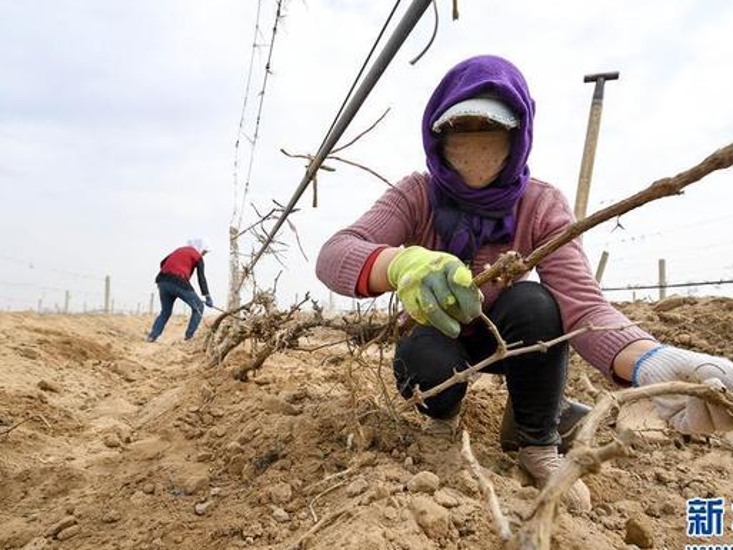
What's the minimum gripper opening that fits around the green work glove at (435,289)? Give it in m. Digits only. 0.128
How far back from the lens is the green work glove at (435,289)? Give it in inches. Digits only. 41.9
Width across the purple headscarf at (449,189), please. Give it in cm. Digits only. 21.1
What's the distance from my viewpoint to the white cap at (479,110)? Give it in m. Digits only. 1.206
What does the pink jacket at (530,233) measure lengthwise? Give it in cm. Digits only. 66.6
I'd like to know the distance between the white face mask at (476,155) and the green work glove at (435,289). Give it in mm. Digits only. 365
